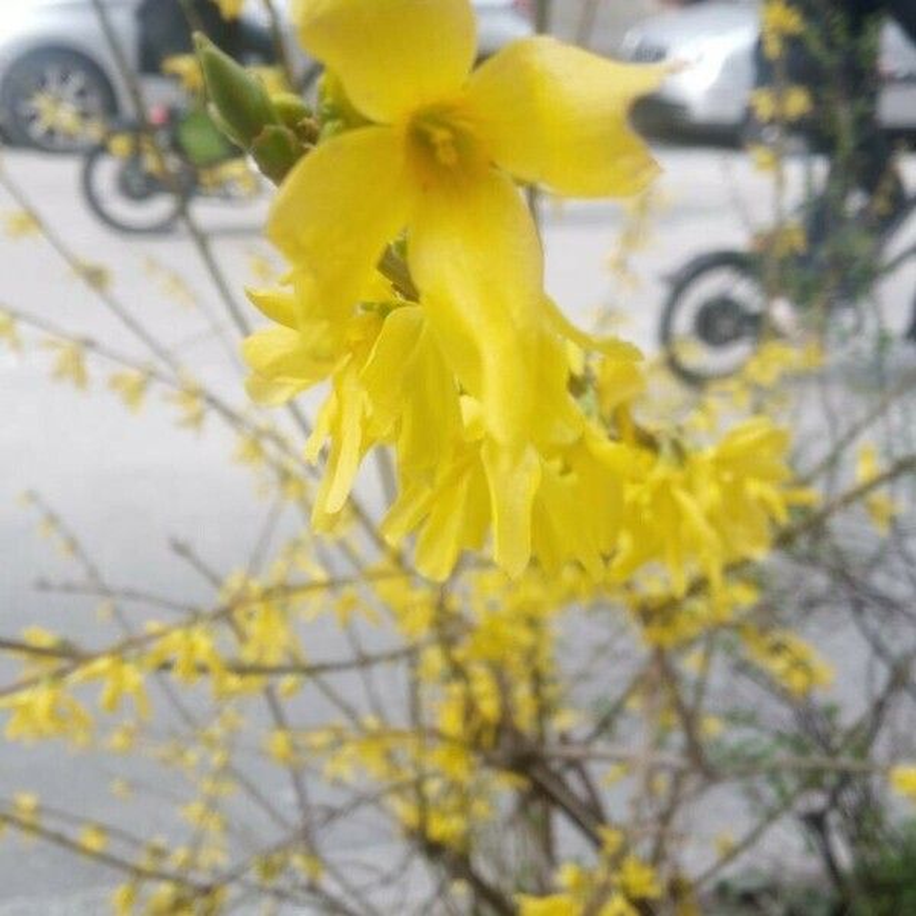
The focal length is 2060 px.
The photo places the forsythia flower near (878, 499) at a depth of 555 millimeters.
Measured from the camera, the spot at pixel (472, 197) is 234 millimeters away.
The spot at pixel (498, 148) sits 232 millimeters from the camera.
The distance from the camera to the spot at pixel (565, 158) is 229 millimeters.
From the viewpoint of this photo, the spot at pixel (316, 222) is 224 millimeters away.
